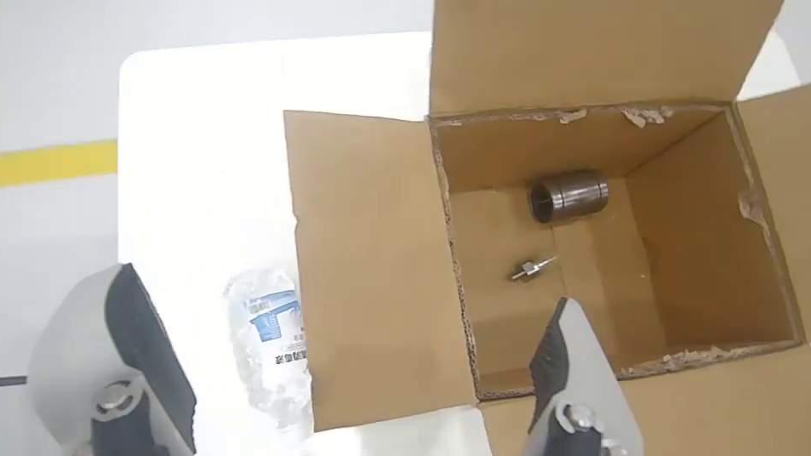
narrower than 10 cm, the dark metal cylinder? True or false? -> true
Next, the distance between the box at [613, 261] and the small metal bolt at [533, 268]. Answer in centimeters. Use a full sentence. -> The Euclidean distance from the box to the small metal bolt measures 11.8 cm.
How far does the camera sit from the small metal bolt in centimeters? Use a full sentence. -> The small metal bolt is at a depth of 46.2 cm.
